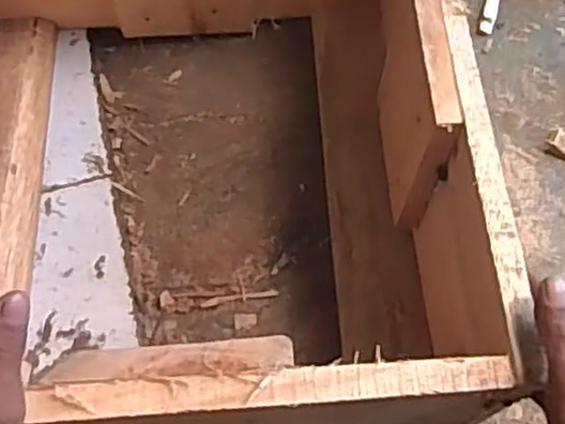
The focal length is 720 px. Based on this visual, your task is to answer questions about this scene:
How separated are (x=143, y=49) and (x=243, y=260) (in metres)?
0.284

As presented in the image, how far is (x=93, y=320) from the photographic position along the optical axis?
689 millimetres

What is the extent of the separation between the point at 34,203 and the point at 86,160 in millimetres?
70

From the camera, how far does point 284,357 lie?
436mm

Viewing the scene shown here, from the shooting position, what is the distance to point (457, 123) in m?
0.500

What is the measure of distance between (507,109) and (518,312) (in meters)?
0.380

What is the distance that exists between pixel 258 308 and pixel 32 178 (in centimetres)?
26.2

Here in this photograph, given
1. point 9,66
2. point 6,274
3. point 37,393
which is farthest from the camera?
point 9,66

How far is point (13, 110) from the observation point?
0.745 m

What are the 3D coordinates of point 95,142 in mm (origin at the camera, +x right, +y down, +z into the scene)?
(-199, -75, 768)

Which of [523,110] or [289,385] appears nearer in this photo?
[289,385]

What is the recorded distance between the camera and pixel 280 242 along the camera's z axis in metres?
0.727

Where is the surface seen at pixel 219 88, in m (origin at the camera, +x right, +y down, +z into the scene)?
(-0.071, -0.140, 0.802)

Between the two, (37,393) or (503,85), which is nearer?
(37,393)

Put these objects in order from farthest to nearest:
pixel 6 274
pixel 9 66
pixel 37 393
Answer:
pixel 9 66 > pixel 6 274 > pixel 37 393

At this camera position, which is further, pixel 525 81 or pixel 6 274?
pixel 525 81

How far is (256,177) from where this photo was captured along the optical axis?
0.755m

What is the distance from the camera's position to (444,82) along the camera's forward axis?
20.16 inches

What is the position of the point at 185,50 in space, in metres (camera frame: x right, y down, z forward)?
(-0.113, -0.188, 0.824)

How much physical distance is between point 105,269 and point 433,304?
311 millimetres

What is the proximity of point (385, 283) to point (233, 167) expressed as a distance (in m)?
0.204

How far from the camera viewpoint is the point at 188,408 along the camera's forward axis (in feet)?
1.397

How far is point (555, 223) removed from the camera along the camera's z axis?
0.722 meters
